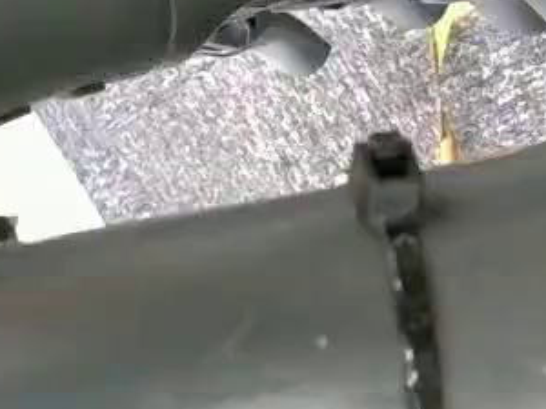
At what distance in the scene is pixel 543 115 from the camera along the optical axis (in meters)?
0.69

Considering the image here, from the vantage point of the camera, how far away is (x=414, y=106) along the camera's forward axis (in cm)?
77.2

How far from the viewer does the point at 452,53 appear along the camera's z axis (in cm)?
72.3

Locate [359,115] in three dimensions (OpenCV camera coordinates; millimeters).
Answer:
(93, -93, 818)

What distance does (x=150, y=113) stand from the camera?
101.8 centimetres

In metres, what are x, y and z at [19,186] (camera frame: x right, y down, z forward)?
(-0.346, -0.025, 1.181)

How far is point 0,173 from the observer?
1181mm

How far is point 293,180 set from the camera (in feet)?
3.01

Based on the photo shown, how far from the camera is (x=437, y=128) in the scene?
0.77 m

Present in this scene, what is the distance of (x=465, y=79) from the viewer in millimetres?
724

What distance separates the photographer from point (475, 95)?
72.5 cm

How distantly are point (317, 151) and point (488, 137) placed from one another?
0.21 m

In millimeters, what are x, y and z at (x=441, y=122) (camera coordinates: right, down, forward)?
(168, -81, 760)
